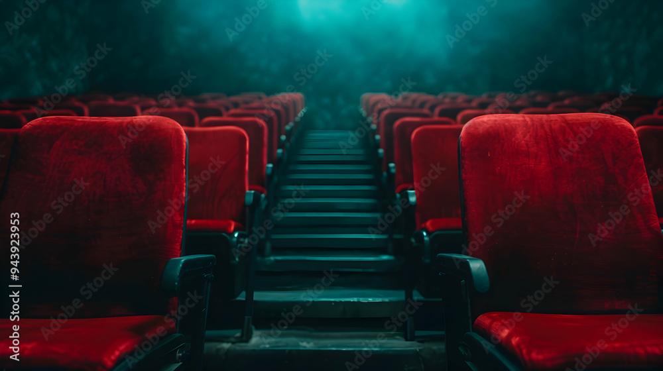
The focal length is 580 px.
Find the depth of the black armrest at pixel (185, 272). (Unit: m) Roughly 1.821 meters
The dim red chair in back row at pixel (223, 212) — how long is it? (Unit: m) Roughly 1.082 meters
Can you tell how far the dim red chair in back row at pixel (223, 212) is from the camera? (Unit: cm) Roughly 296.3 centimeters
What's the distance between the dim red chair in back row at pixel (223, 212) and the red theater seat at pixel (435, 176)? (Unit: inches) Roughly 43.5 inches
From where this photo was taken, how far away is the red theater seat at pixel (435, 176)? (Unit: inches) Roughly 119.2 inches
